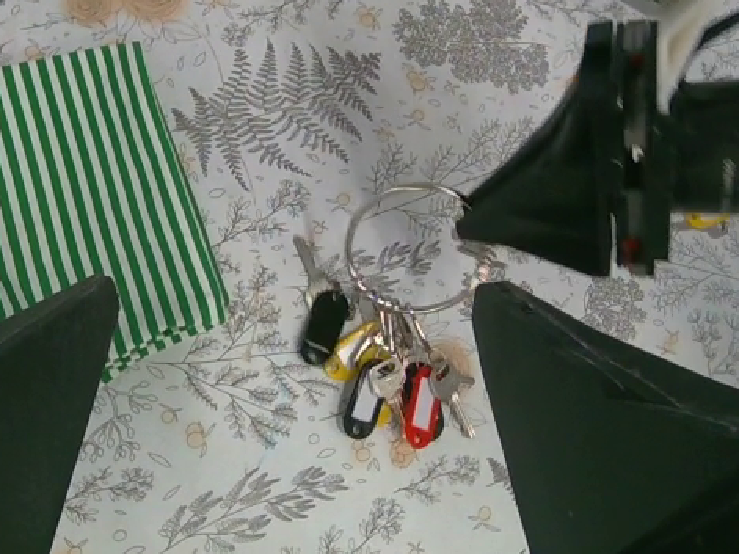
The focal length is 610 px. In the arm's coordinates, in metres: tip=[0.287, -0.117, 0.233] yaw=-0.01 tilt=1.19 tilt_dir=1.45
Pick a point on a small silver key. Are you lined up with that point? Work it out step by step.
Small silver key: at (447, 380)
Where the gripper would land if it went straight down: (190, 355)
Gap right in the image ≈ 0.161 m
Gap up in the image ≈ -0.012 m
Image right, in the arm's axes = (cos(yaw), sin(yaw)) = (cos(-0.01), sin(-0.01)) = (1.000, -0.010)
Image up, in the arm's axes = (-sin(yaw), cos(yaw)) = (0.010, 1.000)
Move = gap right × image right + gap up × image up = 0.161 × (1.000, -0.010) + (-0.012) × (0.010, 1.000) = (0.161, -0.014) m
Target = tip + move = (0.287, -0.117) + (0.161, -0.014) = (0.448, -0.131) m
Distance to move = √(0.161² + (-0.014)²) = 0.162 m
Lined up (within 0.02 m)? 0.162 ≥ 0.02, so no
